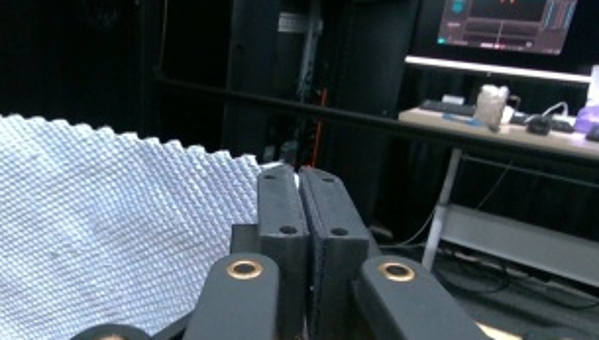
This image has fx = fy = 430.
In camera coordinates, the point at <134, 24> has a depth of 1.452 m.
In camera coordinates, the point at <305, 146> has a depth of 2.180 m.
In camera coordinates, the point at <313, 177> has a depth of 0.104 m.
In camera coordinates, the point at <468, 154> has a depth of 1.670 m.
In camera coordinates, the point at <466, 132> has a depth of 1.092 m.
